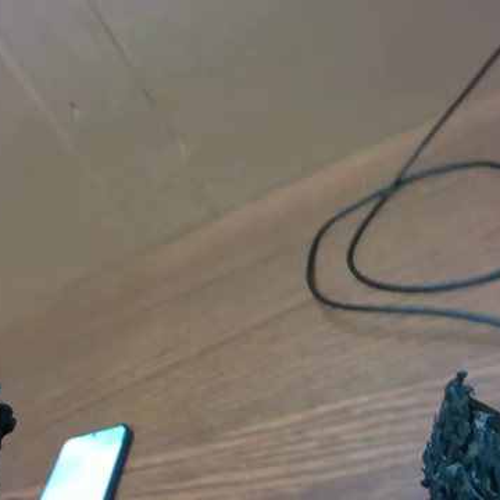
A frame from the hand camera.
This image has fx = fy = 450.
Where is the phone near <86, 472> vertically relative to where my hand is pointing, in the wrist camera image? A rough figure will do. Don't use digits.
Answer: nine inches down
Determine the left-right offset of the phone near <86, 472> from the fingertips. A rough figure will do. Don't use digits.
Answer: four inches to the left
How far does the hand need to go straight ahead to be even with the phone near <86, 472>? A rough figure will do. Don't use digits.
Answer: seven inches
